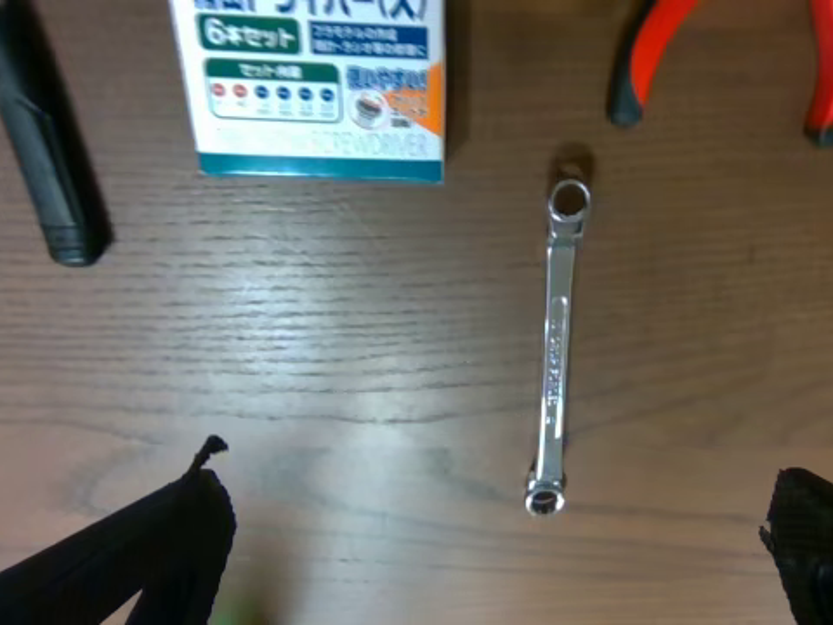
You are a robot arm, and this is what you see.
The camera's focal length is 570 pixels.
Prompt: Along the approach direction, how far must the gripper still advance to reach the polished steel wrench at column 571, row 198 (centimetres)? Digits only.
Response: 12.7

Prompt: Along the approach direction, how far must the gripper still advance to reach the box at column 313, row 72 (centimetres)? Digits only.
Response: 10.3

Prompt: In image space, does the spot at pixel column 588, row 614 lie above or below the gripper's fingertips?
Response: Below.

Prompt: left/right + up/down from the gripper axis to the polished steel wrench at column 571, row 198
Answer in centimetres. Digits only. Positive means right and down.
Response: 2.7, -2.4

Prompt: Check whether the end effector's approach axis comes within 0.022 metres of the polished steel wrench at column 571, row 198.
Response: No.

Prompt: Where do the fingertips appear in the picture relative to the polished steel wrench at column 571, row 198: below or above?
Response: Below.

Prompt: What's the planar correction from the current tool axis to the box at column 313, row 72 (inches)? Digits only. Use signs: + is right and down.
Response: -2.1, -2.6

